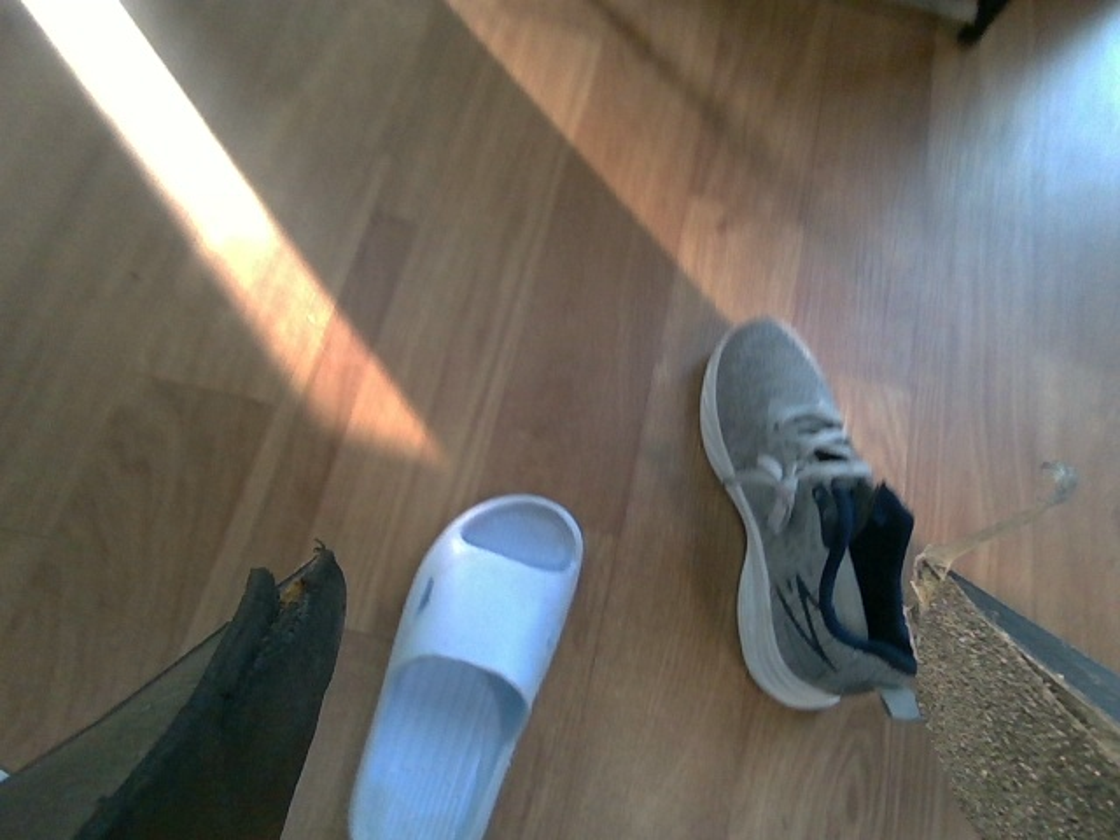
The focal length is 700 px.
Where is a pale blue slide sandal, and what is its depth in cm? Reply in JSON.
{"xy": [459, 665], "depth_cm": 44.6}
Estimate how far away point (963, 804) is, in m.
0.088
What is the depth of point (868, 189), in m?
0.609
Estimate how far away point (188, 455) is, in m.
0.503
